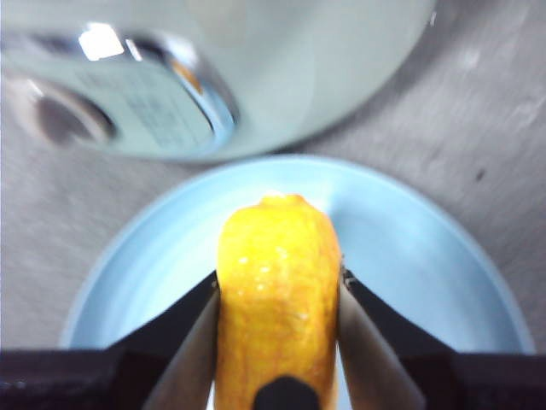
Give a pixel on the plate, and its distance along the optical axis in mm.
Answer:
[418,256], 184 mm

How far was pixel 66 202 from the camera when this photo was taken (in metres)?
0.23

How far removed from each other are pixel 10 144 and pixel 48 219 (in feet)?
0.21

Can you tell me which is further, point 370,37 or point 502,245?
point 502,245

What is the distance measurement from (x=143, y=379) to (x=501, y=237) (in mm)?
182

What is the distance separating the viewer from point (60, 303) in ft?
0.70

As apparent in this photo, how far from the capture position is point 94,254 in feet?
0.72

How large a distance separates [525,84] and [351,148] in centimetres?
10.1

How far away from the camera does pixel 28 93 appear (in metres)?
0.13

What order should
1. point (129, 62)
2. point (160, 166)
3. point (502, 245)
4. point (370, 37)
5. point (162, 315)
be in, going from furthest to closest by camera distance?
point (160, 166) > point (502, 245) > point (370, 37) > point (129, 62) > point (162, 315)

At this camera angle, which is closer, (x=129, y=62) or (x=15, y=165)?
(x=129, y=62)

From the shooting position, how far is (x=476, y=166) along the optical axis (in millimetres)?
202

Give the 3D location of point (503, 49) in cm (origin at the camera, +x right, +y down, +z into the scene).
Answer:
(12.8, -8.9, 22.1)

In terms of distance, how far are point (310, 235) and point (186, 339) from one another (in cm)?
4.3

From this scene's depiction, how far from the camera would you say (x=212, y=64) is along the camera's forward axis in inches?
5.04

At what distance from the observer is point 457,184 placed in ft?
0.66

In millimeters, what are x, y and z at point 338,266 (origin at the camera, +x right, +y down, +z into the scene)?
(18, 19, 118)

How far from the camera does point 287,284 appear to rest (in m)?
0.10

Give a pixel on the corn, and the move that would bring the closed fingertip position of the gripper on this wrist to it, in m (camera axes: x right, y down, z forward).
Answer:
[277,316], offset (0.000, 0.003, -0.035)
